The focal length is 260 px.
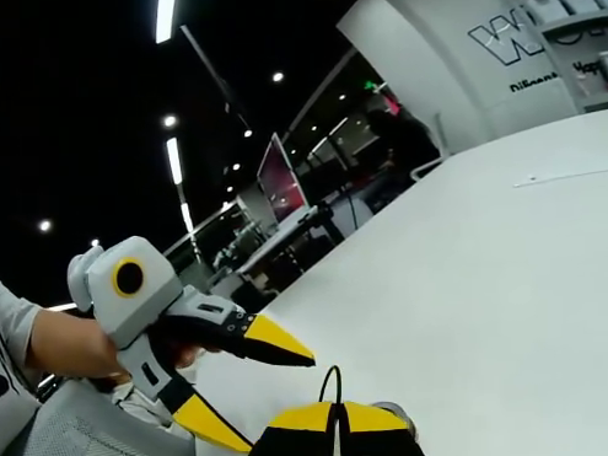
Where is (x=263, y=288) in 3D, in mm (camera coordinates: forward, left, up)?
(3546, 579, -830)

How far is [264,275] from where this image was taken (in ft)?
12.450

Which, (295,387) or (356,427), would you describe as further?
(295,387)

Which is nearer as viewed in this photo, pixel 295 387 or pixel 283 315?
pixel 295 387

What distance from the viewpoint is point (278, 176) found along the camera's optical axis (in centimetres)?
76.7

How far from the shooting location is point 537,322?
0.109 meters

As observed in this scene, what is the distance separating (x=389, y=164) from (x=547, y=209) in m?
1.853

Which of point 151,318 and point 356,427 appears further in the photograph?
point 151,318

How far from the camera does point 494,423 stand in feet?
0.250

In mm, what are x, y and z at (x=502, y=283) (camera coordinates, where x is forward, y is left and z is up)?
(168, -166, -40)

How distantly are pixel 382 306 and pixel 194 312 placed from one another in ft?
0.639

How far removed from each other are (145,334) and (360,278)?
30.8cm

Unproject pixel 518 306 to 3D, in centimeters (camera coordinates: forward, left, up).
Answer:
(13.3, -15.5, -5.0)

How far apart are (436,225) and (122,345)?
0.438 m

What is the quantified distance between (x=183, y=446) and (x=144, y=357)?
7.59 inches

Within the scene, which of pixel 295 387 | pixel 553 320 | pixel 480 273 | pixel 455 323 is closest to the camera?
pixel 553 320

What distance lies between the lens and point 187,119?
254.8 centimetres

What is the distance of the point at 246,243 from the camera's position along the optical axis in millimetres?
3774

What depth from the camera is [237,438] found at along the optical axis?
0.111 m

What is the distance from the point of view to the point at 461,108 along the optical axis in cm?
155.2

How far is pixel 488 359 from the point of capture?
117 millimetres

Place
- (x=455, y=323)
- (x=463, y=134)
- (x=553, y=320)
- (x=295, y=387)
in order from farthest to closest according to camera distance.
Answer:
(x=463, y=134) → (x=295, y=387) → (x=455, y=323) → (x=553, y=320)

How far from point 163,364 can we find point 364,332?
0.191m
